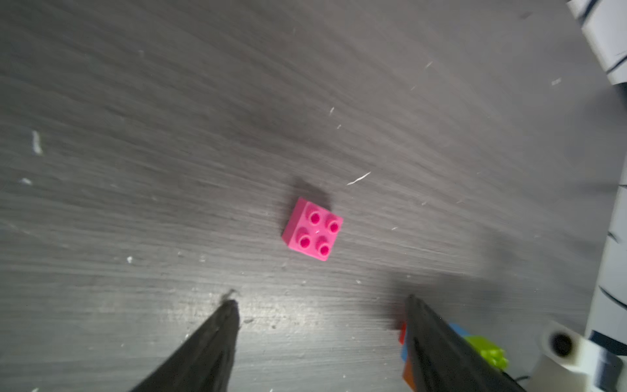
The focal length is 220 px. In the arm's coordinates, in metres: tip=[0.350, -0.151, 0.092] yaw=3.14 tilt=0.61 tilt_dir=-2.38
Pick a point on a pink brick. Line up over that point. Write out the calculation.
Pink brick: at (311, 231)
Spot straight below the gripper: (274, 256)
Gap right in the image ≈ 0.020 m
Gap up in the image ≈ 0.020 m
Image right, in the arm's axes = (cos(yaw), sin(yaw)) = (cos(3.14), sin(3.14)) = (-1.000, 0.002)
Image up, in the arm's axes = (-sin(yaw), cos(yaw)) = (-0.002, -1.000)
Move = gap right * image right + gap up * image up = 0.020 * (-1.000, 0.002) + 0.020 * (-0.002, -1.000) = (-0.020, -0.020) m
Goal = tip + move = (0.350, -0.151) + (-0.020, -0.020) = (0.330, -0.171) m
Length of the move = sqrt((-0.020)^2 + (-0.020)^2) = 0.028 m
Already lined up (within 0.02 m)? 0.028 >= 0.02, so no
